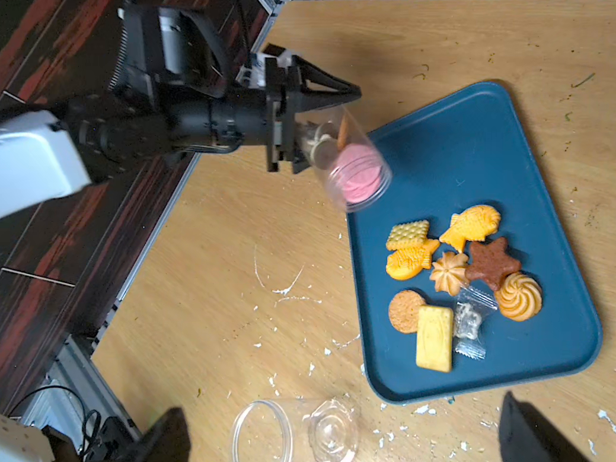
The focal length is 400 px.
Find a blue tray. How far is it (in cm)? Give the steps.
Pixel: (457, 150)
Edge pixels: (392, 122), (498, 386)
Span in pixels = √((498 - 392)² + (386 - 122)²) = 284 px
True span ≈ 30.9 cm
Distance = focal length · true span / span in pixels = 400 · 30.9 / 284 = 43.5 cm
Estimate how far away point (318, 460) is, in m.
0.372
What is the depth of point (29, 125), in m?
0.312
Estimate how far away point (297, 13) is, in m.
0.742
